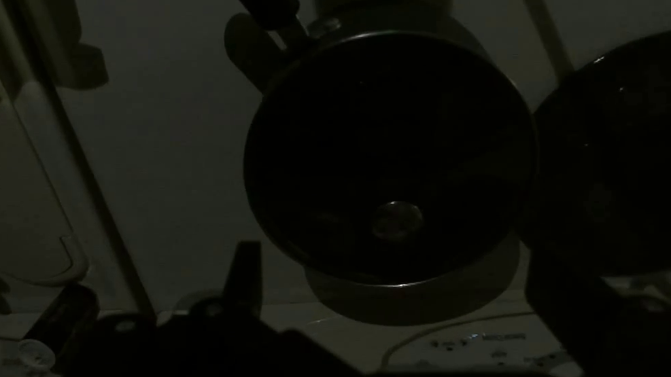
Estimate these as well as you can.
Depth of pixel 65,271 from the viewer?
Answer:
Maybe 0.529 meters.
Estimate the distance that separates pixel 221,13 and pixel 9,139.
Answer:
~0.239 meters
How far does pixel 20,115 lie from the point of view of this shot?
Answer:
0.438 meters.
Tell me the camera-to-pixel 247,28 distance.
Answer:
The camera is 0.398 meters from pixel 247,28.
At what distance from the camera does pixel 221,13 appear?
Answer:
About 0.393 meters from the camera.
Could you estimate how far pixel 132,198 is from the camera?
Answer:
I'd say 0.490 meters.
